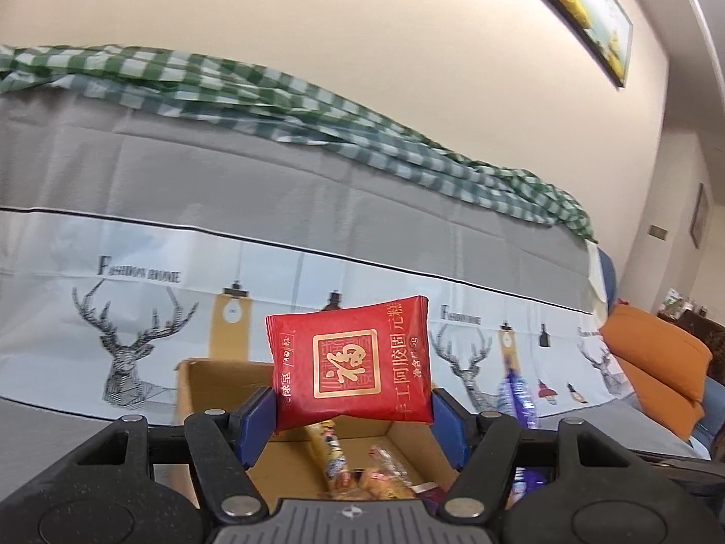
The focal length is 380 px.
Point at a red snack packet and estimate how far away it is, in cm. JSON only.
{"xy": [358, 363], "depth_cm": 14.8}
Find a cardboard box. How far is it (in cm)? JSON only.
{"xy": [287, 471], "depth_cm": 36.7}
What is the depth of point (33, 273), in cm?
38.9
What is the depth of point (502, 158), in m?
0.981
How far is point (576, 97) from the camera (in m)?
1.051
